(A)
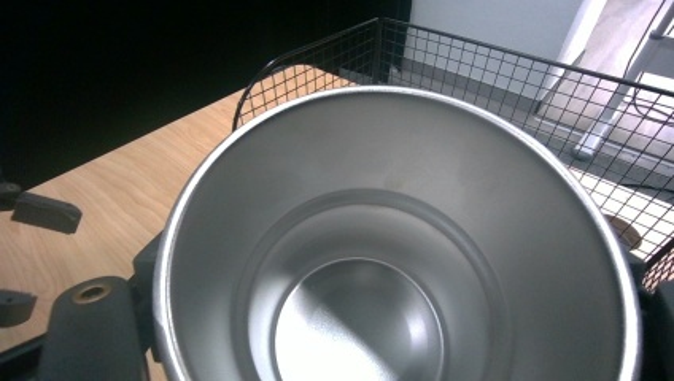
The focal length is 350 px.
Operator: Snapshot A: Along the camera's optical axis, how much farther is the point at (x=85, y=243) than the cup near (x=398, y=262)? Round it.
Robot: Approximately 24 cm
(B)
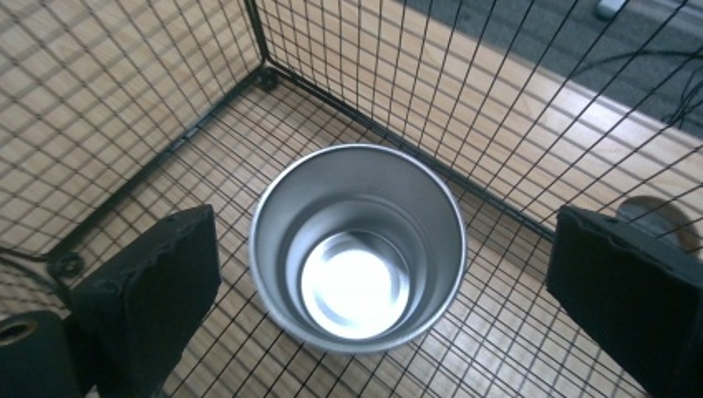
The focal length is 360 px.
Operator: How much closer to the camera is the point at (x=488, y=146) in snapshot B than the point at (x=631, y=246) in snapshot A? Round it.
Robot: 12 cm
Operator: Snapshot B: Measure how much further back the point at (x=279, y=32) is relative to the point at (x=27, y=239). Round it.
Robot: Approximately 7 cm
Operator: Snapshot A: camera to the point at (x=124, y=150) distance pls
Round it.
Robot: Approximately 47 cm
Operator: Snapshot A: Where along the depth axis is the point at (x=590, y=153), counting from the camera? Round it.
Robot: Approximately 149 cm
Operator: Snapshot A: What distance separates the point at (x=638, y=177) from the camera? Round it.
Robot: Approximately 142 cm
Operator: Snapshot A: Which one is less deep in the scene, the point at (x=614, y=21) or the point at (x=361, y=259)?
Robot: The point at (x=361, y=259)
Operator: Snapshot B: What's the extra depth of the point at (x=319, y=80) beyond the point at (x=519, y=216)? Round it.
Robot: Approximately 5 cm
